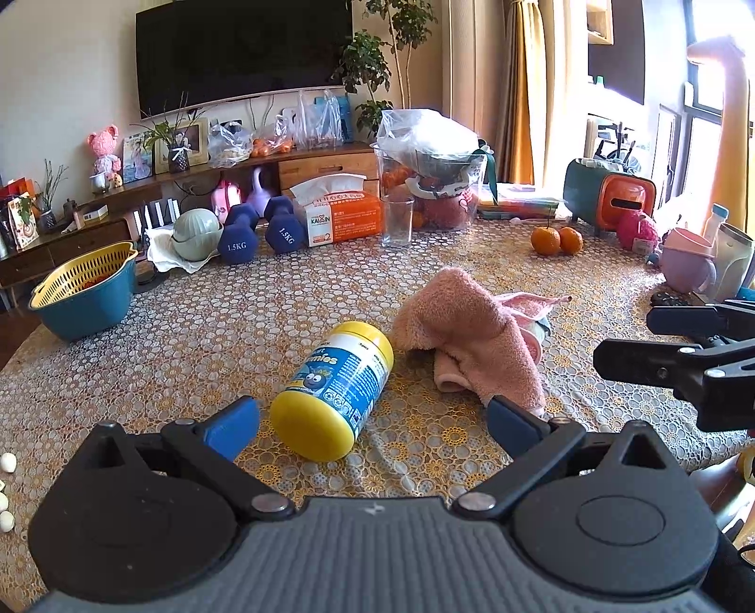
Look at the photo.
Does the plastic bottle fit in 5 in of space side to side?
yes
Which is closer to the camera if you compare the tissue box and the crumpled pink towel?
crumpled pink towel
Give me the range from the camera to the plastic bottle. Answer in inches.
8.9
How far do you reckon the yellow colander located at column 86, row 292 is from the plastic bottle located at column 335, row 386? Answer in inches.
13.7
